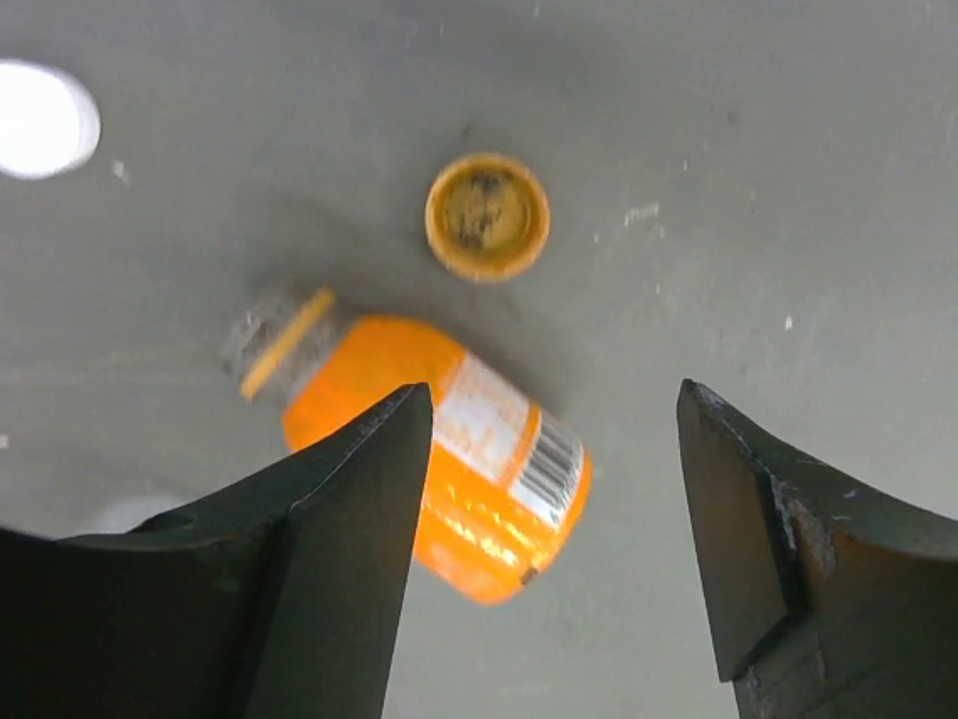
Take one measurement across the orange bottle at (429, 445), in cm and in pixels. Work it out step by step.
Physical span: about 13.3 cm
Endpoints: (252, 307), (559, 546)
Apparent span = sqrt((559 - 252)^2 + (546 - 307)^2) = 389 px
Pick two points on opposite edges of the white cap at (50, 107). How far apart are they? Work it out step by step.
Physical span: about 3.2 cm
Endpoints: (50, 68), (50, 175)
Apparent span = 175 - 68 = 107 px
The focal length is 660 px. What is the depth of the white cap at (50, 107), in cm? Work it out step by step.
Distance = focal length * physical span / apparent span = 660 * 3.2 / 107 = 19.7 cm
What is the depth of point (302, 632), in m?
0.077
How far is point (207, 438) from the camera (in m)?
0.244
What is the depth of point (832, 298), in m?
0.251
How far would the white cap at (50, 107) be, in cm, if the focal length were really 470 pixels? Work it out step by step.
Distance = focal length * physical span / apparent span = 470 * 3.2 / 107 = 14.1 cm
